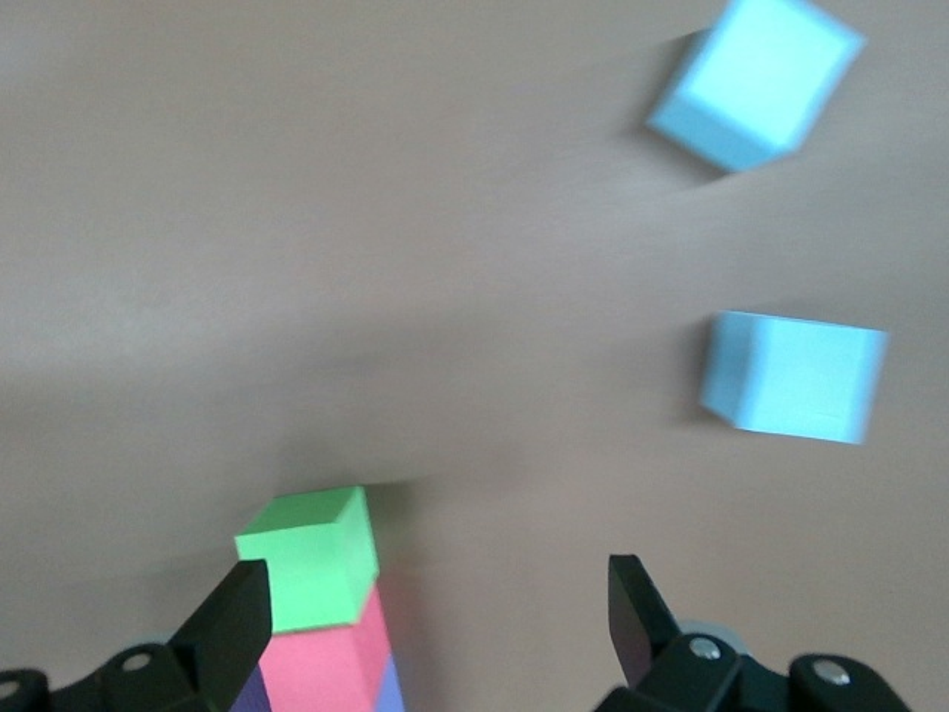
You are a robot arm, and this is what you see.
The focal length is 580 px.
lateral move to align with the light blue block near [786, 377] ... 0.17 meters right
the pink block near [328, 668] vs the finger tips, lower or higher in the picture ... lower
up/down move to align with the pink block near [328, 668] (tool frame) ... 0.14 meters down
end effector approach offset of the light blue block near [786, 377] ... 0.14 meters
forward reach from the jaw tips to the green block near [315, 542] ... 0.15 meters
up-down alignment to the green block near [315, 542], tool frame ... 0.06 meters down
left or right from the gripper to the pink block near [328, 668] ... left
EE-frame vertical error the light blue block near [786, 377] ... 0.03 meters up
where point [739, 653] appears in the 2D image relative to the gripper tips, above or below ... below
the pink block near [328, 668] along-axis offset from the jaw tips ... 0.15 meters
